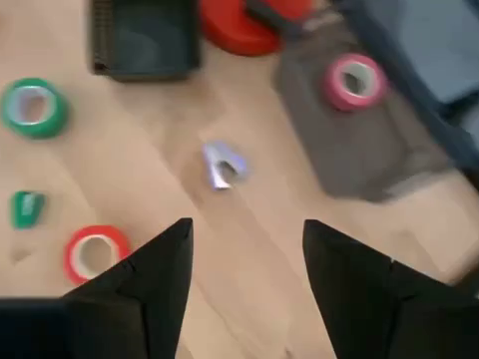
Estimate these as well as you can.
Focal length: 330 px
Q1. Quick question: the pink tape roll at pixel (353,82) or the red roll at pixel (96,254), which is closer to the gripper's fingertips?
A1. the red roll

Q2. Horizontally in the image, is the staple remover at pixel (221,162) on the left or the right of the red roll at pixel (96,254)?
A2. right

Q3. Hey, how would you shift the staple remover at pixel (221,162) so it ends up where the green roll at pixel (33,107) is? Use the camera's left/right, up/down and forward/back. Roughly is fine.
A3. left 0.21 metres / up 0.06 metres / back 0.01 metres

